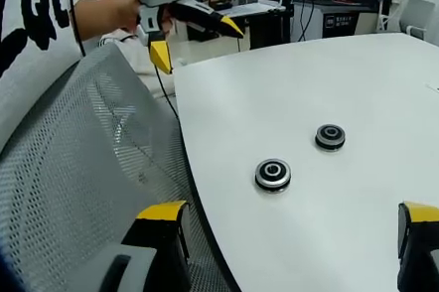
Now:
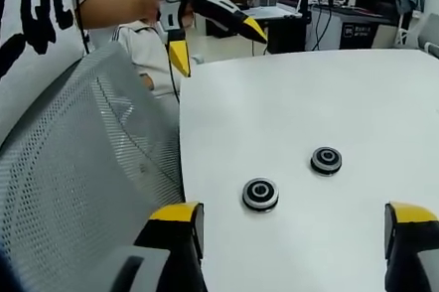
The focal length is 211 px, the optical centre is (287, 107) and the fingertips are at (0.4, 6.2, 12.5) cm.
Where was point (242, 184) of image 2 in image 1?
[254, 165]
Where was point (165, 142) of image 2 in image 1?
[168, 138]
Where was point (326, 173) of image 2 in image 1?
[331, 148]
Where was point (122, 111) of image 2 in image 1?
[123, 112]
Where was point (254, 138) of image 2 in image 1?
[257, 124]
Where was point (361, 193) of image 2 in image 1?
[368, 169]
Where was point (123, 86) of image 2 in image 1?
[123, 86]
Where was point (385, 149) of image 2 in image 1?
[384, 124]
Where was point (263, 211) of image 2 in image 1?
[277, 191]
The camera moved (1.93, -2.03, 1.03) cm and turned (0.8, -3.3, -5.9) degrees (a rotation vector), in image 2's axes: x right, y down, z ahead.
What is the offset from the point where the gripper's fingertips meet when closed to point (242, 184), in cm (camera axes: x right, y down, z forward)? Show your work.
Match in image 1: (254, 165)
Lens distortion: too large to triangulate
Estimated depth ≈ 25.5 cm
Right of the camera ≈ -5.8 cm
Down from the camera ≈ 10.0 cm
From the fingertips = (right, down, depth) - fingertips = (-5.8, 10.0, 25.5) - (0.4, 6.2, 12.5) = (-6.2, 3.8, 13.0) cm
Between the fingers? no
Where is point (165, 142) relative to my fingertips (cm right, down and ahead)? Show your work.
Match in image 1: (168, 138)
Lens distortion: too large to triangulate
Estimated depth ≈ 28.9 cm
Right of the camera ≈ -19.3 cm
Down from the camera ≈ 5.6 cm
From the fingertips = (right, down, depth) - fingertips = (-19.3, 5.6, 28.9) - (0.4, 6.2, 12.5) = (-19.7, -0.6, 16.4) cm
Between the fingers? no
